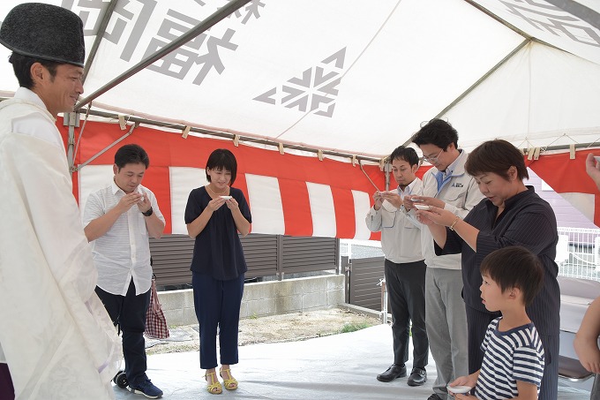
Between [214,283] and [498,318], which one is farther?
[214,283]

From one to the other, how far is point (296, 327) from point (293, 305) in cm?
76

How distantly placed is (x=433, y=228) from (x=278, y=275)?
5895mm

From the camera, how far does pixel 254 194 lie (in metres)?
3.36

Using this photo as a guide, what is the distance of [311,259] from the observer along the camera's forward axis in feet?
26.8

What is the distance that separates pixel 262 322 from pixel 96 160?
4.92m

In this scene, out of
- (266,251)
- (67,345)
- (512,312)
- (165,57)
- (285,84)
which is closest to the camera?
(67,345)

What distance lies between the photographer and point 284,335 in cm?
646

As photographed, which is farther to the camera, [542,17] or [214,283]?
[214,283]

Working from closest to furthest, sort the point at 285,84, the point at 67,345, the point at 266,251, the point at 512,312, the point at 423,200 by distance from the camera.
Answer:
the point at 67,345 → the point at 512,312 → the point at 423,200 → the point at 285,84 → the point at 266,251

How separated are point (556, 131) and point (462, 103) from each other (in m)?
0.71

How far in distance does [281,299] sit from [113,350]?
674cm

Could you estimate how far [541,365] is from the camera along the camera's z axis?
1408 millimetres

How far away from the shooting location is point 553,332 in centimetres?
159

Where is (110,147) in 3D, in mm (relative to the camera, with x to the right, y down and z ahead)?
(-1143, -315, 2752)

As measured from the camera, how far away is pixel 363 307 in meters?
8.02

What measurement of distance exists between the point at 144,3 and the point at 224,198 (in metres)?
1.07

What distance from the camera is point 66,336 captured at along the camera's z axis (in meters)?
0.91

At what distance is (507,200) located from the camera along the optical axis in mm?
1695

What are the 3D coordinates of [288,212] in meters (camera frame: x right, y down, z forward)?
(-0.09, 0.10, 3.53)

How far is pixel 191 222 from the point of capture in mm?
2721

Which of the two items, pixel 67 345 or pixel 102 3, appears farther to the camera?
pixel 102 3

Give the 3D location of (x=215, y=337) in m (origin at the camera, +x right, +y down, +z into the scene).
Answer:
(-0.51, 0.83, 2.74)
